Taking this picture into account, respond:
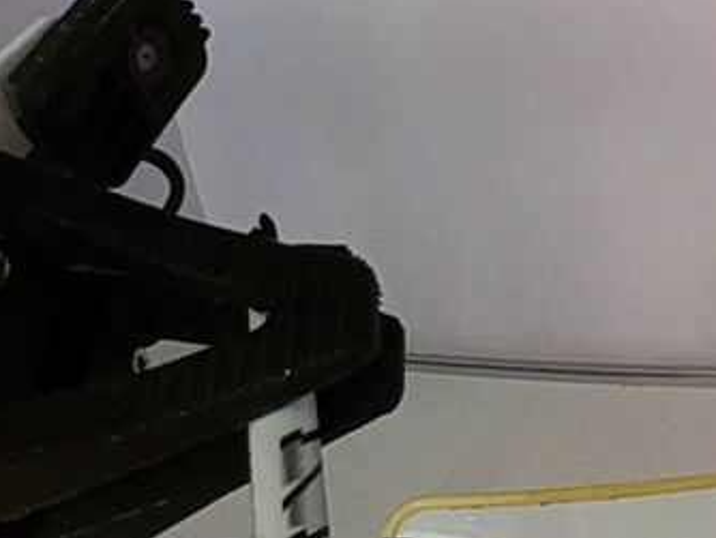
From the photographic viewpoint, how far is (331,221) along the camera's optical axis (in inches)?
31.63

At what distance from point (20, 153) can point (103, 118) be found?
0.073ft

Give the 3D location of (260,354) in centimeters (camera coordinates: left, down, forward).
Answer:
(1.4, 1.2, 10.3)

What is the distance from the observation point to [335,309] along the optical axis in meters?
0.107

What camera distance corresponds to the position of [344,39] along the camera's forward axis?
2.295 ft

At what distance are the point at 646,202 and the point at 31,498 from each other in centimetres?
61.6

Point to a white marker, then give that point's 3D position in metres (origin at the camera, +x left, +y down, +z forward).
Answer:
[299,526], at (0.007, 0.034, 0.094)

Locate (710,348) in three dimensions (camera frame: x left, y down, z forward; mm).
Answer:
(-334, 80, 649)

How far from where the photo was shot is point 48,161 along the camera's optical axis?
0.523 feet

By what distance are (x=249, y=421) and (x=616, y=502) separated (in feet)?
0.722

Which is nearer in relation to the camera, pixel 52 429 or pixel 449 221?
pixel 52 429

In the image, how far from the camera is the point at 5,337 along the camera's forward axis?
11.2 centimetres

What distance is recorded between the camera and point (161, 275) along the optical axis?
4.52 inches

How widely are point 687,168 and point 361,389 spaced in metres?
0.568

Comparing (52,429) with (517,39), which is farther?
(517,39)

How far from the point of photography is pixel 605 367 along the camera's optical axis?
0.708 metres

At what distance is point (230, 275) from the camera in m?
0.112

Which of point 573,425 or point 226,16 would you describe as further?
point 226,16
